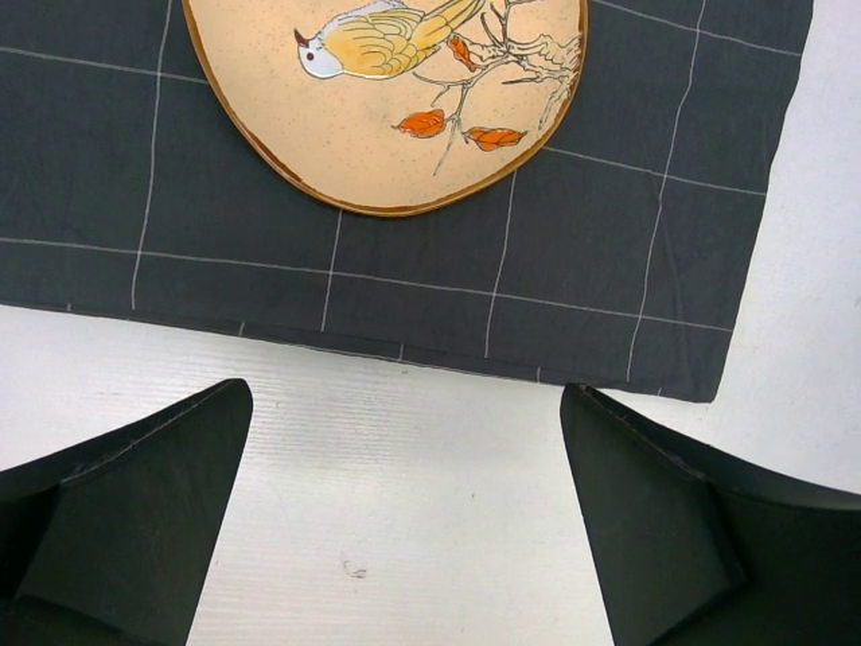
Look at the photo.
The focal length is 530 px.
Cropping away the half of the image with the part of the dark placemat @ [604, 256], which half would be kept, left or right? Left
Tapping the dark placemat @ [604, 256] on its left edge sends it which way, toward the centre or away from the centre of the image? Away from the centre
